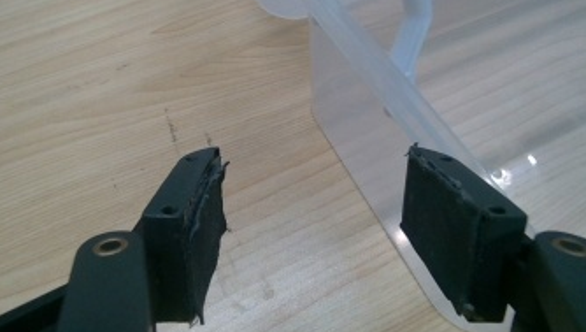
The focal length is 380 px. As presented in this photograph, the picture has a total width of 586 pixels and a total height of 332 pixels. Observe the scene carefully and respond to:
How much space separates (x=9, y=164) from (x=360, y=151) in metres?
0.223

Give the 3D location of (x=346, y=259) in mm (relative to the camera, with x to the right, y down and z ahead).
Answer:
(28, 49, 204)

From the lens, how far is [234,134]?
24.4 cm

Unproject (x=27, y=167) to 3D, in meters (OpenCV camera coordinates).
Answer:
(-0.172, 0.001, 0.236)

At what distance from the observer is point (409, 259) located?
0.202 m

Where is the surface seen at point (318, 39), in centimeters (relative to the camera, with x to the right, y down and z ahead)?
(1.2, -6.3, 18.9)

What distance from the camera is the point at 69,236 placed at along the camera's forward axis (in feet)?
0.698

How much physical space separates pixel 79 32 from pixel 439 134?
30.8 centimetres

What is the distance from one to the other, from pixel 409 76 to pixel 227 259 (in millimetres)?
132

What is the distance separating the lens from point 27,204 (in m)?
0.223

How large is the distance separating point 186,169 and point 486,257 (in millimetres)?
67

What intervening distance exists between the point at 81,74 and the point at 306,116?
0.564 ft

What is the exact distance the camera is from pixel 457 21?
0.287 metres

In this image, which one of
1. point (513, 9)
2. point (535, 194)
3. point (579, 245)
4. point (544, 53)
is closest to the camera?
point (579, 245)

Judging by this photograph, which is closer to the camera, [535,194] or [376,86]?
[376,86]

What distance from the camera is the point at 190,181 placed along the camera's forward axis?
8.6cm

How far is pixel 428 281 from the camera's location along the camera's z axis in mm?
196

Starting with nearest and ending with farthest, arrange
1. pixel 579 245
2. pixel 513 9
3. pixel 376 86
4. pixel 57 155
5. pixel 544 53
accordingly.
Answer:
pixel 579 245 < pixel 376 86 < pixel 57 155 < pixel 544 53 < pixel 513 9

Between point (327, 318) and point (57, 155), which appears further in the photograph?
point (57, 155)

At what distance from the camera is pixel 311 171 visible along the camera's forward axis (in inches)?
9.02

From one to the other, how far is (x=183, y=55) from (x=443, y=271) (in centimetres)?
24.8

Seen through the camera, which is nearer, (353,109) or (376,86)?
(376,86)

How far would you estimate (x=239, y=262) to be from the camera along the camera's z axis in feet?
0.668
